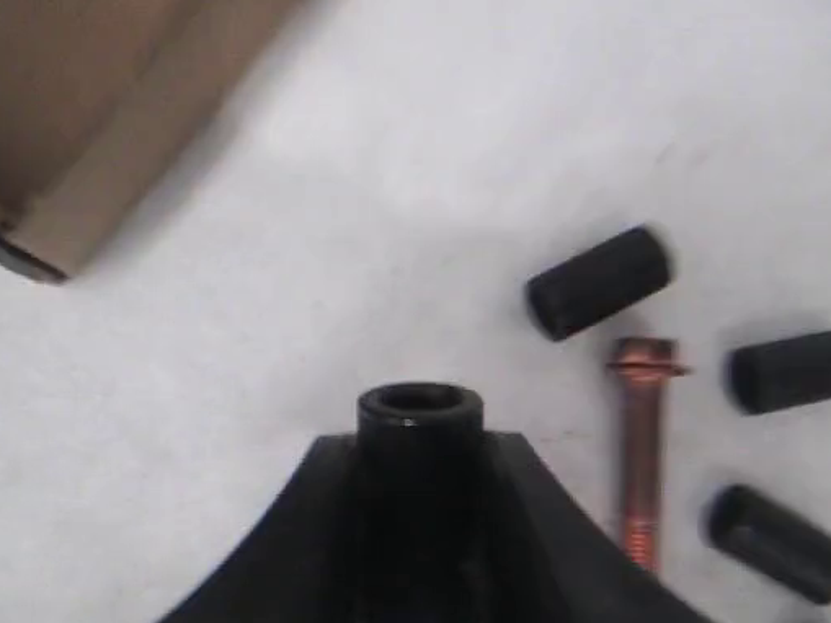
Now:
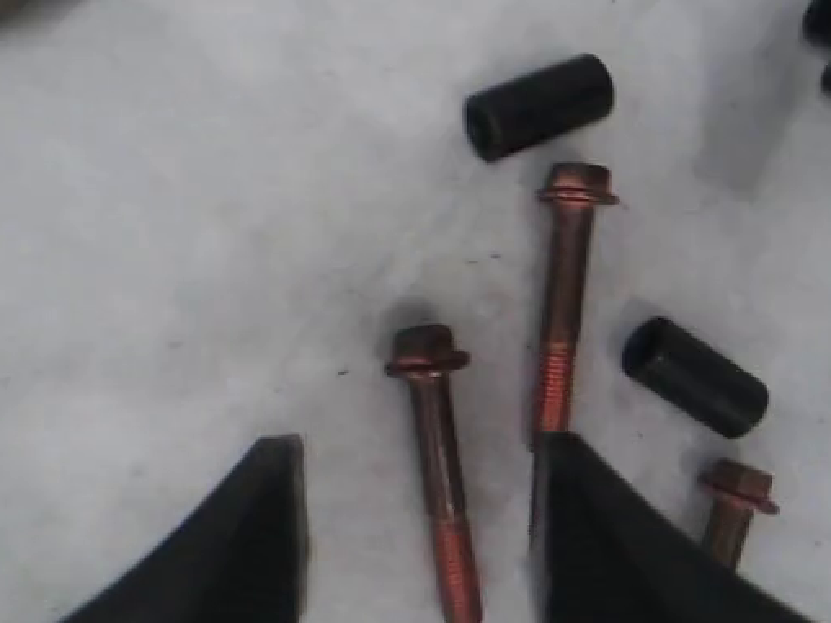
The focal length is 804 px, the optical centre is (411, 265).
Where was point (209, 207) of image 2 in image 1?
[287, 410]
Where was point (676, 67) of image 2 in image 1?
[734, 225]
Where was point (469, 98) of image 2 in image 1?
[528, 282]
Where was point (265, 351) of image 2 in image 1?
hidden
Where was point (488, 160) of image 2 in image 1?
[554, 339]
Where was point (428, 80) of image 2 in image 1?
[488, 264]
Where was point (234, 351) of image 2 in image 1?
hidden
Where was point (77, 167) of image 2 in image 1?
[165, 384]
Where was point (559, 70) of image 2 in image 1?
[616, 249]
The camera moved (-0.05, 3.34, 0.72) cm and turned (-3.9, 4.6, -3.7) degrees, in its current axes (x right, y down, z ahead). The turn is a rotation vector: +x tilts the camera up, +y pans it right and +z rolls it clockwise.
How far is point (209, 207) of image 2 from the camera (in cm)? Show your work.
Same point in image 1: (287, 410)
Lens distortion: small
Corrected for the turn = (287, 410) rotated by (3.9, -4.6, 3.7) degrees = (214, 346)
Disparity in y = 346 − 207 = 139 px
Pixels from centre = 346 − 265 = 81 px
Depth = (focal length × move down − pixels from centre × move ahead) / disparity = (804 × 3.34 − 81 × 0.72) / 139 = (2685.36 − 58.32) / 139 = 2627.04 / 139 = 18.9 cm
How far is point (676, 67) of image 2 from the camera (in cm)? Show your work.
Same point in image 1: (734, 225)
Lens distortion: small
Corrected for the turn = (734, 225) rotated by (3.9, -4.6, 3.7) degrees = (666, 190)
Disparity in y = 190 − 67 = 123 px
Pixels from centre = 190 − 265 = -75 px
Depth = (focal length × move down − pixels from centre × move ahead) / disparity = (804 × 3.34 − (-75) × 0.72) / 123 = (2685.36 − (-54)) / 123 = 2739.36 / 123 = 22.3 cm
